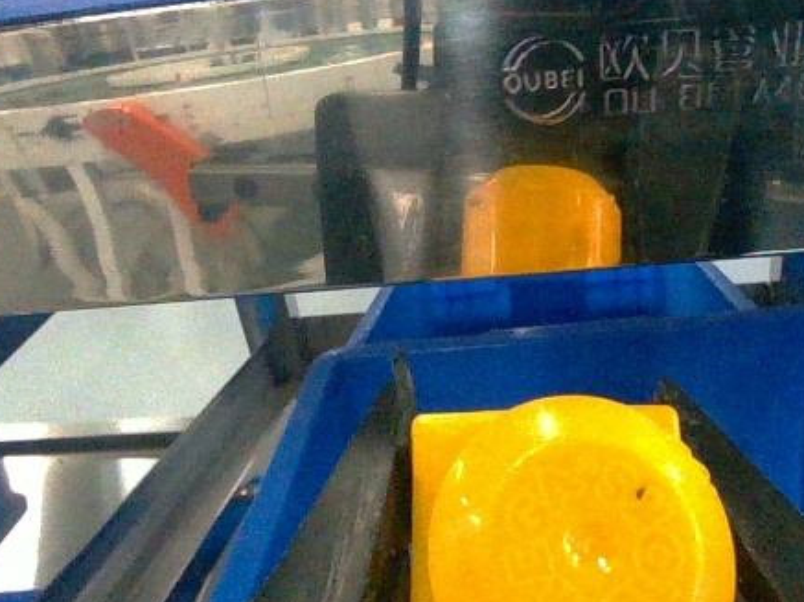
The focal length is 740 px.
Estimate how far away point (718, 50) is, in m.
0.13
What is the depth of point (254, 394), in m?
0.88
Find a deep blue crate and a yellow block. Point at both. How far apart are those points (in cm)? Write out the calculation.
Deep blue crate: at (447, 310), depth ≈ 81.5 cm
Yellow block: at (574, 549), depth ≈ 6.6 cm
Gap in the image plane ≈ 5.0 cm
Depth gap = 81.5 − 6.6 = 74.9 cm
Total distance = √(gap in the image plane² + depth gap²) = √(5.0² + 74.9²) = 75.1 cm
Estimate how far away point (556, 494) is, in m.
0.07
